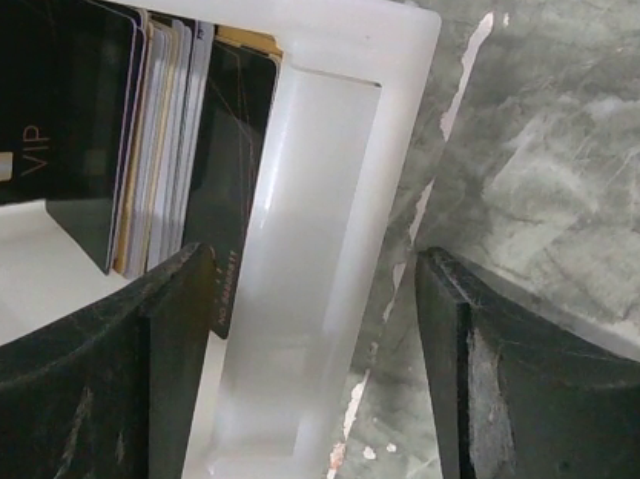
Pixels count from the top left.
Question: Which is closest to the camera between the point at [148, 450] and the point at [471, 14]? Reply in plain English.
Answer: The point at [148, 450], it seems.

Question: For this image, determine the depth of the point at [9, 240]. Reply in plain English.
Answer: About 21.2 cm.

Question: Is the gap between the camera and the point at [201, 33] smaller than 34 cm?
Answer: Yes

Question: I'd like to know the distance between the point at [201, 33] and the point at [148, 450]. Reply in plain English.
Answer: About 10.9 cm, straight-line.

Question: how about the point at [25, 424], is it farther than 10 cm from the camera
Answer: No

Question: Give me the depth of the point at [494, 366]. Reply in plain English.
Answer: Its depth is about 8.0 cm.

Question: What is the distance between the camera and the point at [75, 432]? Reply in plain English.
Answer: 7.6 cm.

